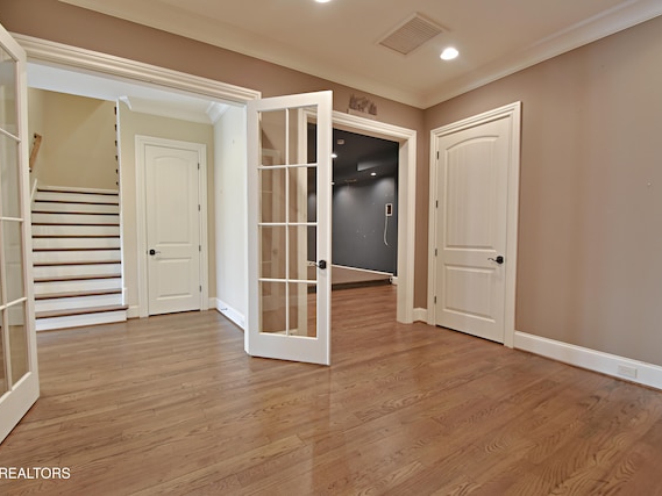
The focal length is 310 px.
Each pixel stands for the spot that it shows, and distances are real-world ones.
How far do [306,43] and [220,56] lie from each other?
80 cm

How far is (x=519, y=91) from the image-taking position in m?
3.10

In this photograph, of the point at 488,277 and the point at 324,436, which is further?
the point at 488,277

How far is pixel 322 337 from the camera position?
2.78m

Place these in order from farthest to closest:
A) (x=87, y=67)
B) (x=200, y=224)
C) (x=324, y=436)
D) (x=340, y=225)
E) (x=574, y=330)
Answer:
1. (x=340, y=225)
2. (x=200, y=224)
3. (x=574, y=330)
4. (x=87, y=67)
5. (x=324, y=436)

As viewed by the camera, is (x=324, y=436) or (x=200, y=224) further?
(x=200, y=224)

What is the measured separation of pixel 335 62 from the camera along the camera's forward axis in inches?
128

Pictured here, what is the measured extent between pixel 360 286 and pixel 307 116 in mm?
4477

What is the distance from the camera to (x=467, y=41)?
285 cm

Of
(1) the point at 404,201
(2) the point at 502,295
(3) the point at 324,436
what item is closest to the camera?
(3) the point at 324,436

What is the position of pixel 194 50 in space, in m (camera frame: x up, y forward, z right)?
(1.66, 2.66, -1.14)

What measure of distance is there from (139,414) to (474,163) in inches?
149

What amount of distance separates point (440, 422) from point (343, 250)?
768 centimetres

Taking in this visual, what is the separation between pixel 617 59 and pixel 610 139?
63 cm

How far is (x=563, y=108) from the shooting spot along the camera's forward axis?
9.13ft

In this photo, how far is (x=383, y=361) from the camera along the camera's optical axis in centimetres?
288

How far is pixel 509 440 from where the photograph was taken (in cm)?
176

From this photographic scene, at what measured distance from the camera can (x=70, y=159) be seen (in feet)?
21.3

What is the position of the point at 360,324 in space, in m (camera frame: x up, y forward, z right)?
(-1.00, 4.07, 0.38)

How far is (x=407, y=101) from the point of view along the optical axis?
3.91 metres

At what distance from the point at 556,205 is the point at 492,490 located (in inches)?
97.4

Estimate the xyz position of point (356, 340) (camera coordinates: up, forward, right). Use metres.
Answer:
(-1.03, 3.45, 0.29)

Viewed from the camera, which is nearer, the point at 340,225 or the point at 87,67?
the point at 87,67
